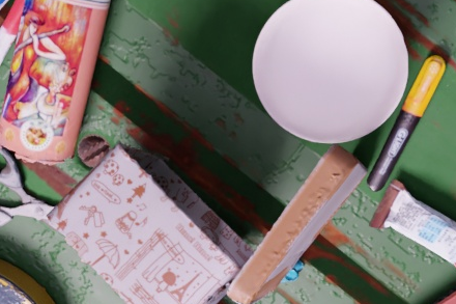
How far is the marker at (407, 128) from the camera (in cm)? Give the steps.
Edges: (440, 54), (371, 190)
True span parallel to the image plane ~ 12.5 cm
Span in pixels = sqrt((440 - 371)**2 + (190 - 54)**2) = 153 px
Focal length ~ 950 px
Depth = focal length * true span / span in pixels = 950 * 12.5 / 153 = 77.6 cm
